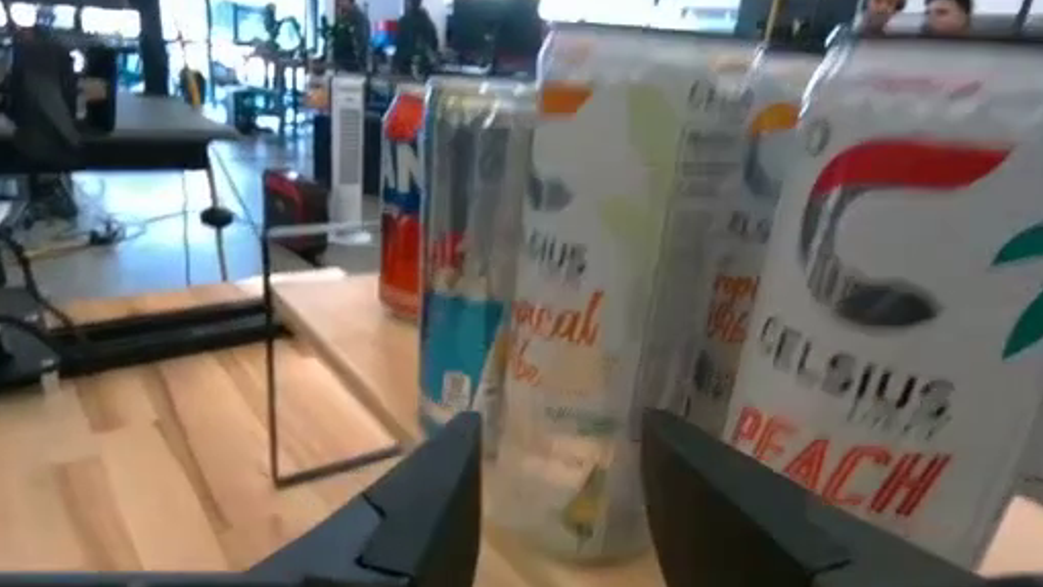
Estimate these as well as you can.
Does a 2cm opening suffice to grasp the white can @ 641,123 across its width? no
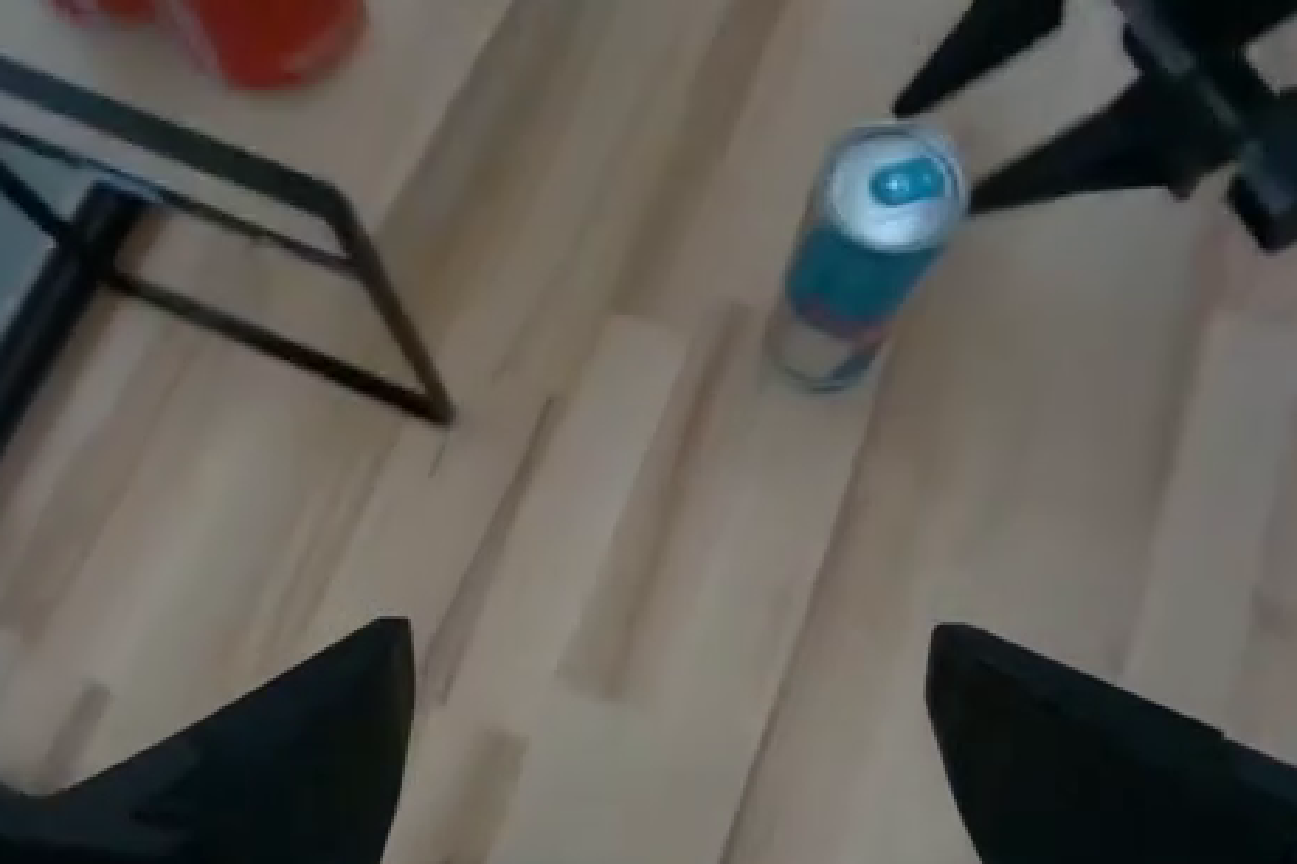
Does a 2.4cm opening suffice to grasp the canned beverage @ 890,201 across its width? no
